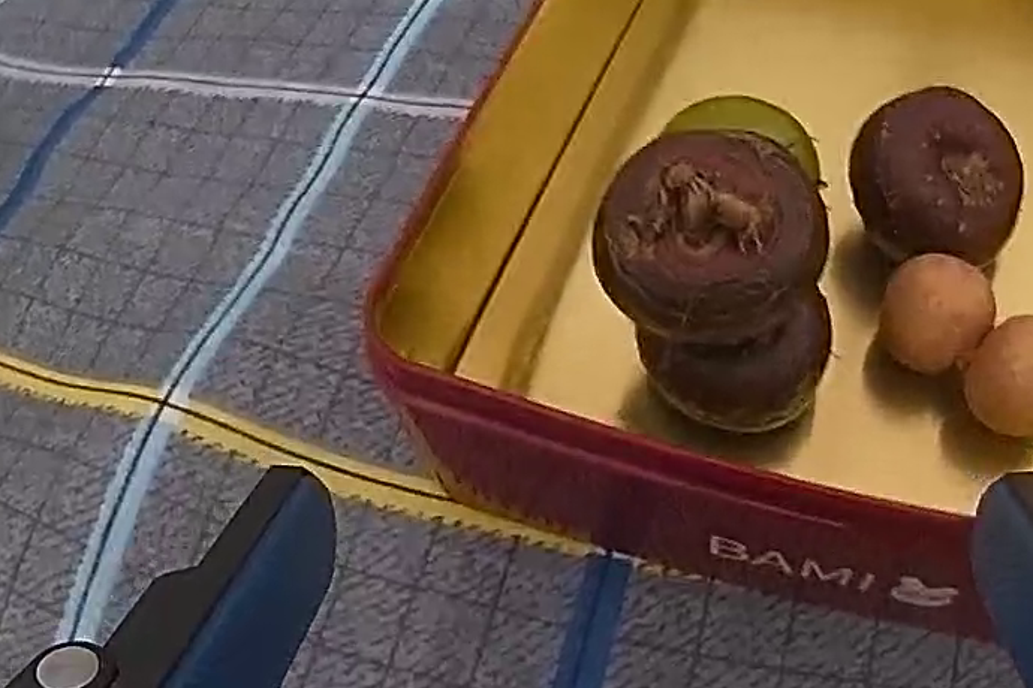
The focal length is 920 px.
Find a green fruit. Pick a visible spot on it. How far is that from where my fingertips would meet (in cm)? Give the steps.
Where the fingertips would meet: pixel (649, 464), depth ~ 13.1 cm
Green fruit: pixel (750, 108), depth ~ 19.9 cm
Ahead = object depth - fingertip depth = 19.9 - 13.1 = 6.8 cm
Right of the fingertips ~ 2.2 cm
Down from the fingertips ~ -6.0 cm
Distance = sqrt(ahead**2 + right**2 + down**2) = sqrt(6.8**2 + 2.2**2 + (-6.0)**2) = 9.3 cm
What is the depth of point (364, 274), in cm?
21.2
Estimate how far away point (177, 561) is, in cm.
16.6
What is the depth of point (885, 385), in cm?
19.1
